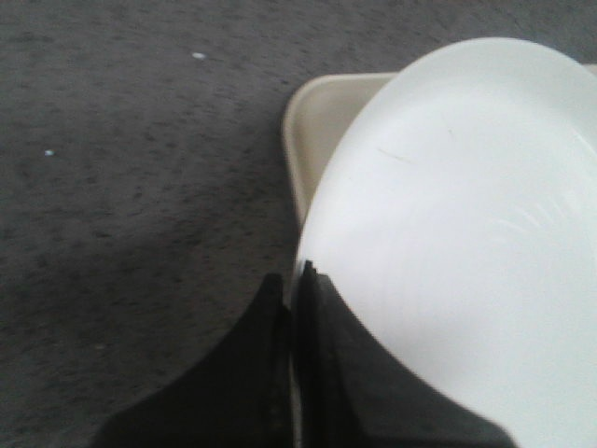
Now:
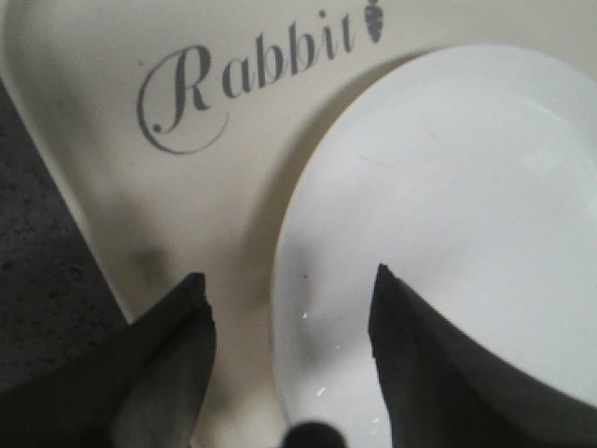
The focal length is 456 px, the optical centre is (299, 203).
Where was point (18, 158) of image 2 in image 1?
[267, 180]
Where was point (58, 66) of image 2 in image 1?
[298, 136]
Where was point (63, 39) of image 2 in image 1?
[304, 123]
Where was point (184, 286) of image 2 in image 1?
on the gripper
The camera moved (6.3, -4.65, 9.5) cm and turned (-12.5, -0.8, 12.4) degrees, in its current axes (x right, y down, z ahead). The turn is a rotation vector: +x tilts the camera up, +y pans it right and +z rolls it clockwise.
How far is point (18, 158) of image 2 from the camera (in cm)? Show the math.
Same point in image 1: (267, 180)
Lens distortion: small
Without the rotation = (267, 180) rotated by (12.5, 0.8, -12.4) degrees = (257, 85)
Shift in x = 257 - 18 = 239 px
Pixels from centre = 257 - 299 = -42 px
Depth = (focal length * move right - pixels from centre * move ahead) / shift = (456 * 6.3 - (-42) * 9.5) / 239 = (2872.8 - (-399)) / 239 = 3271.8 / 239 = 13.7 cm
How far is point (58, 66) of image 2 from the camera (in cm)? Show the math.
Same point in image 1: (298, 136)
Lens distortion: small
Without the rotation = (298, 136) rotated by (12.5, 0.8, -12.4) degrees = (278, 31)
Shift in x = 278 - 58 = 220 px
Pixels from centre = 278 - 299 = -21 px
Depth = (focal length * move right - pixels from centre * move ahead) / shift = (456 * 6.3 - (-21) * 9.5) / 220 = (2872.8 - (-199.5)) / 220 = 3072.3 / 220 = 14.0 cm
